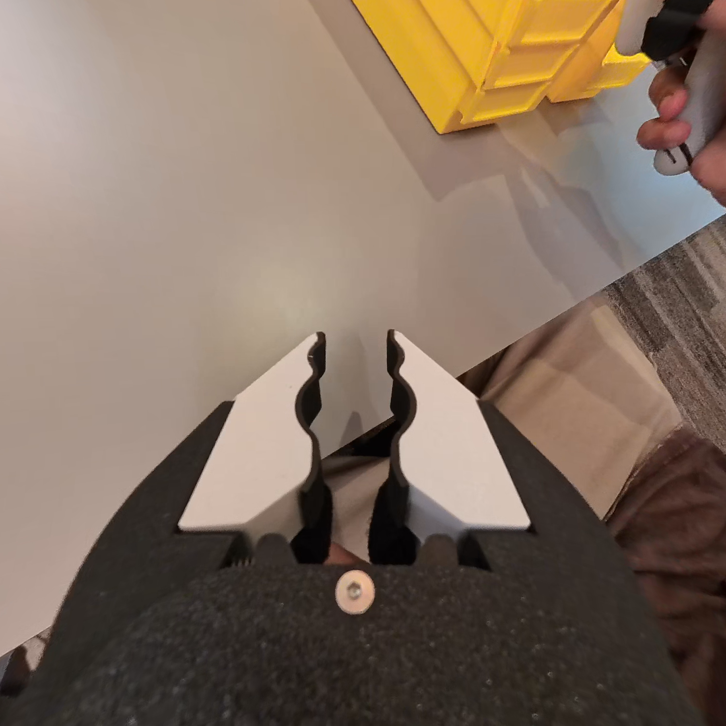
is pixel <93, 120> closer than 87 millimetres to the camera
Answer yes or no. No
is pixel <171, 259> closer than 86 millimetres to the camera
Answer yes or no. No
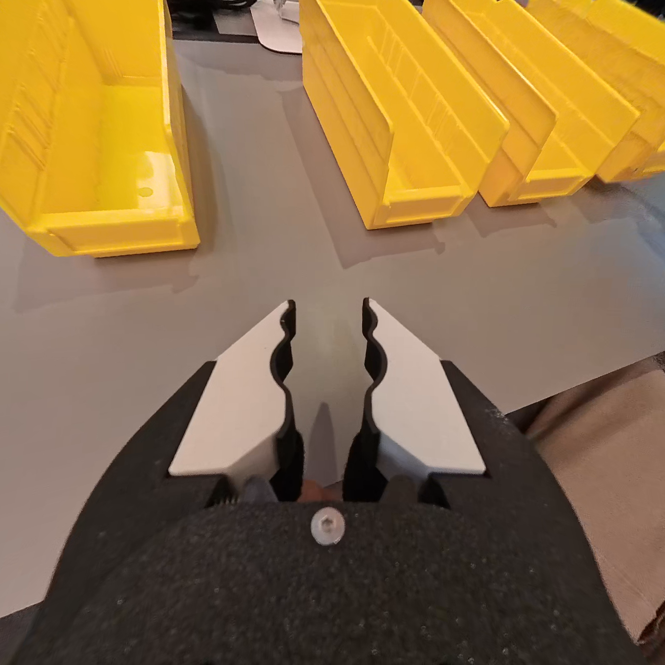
is pixel <58, 349> closer than 300 millimetres to the camera
Answer yes or no. Yes
is pixel <71, 428> closer than 300 millimetres to the camera
Answer yes or no. Yes
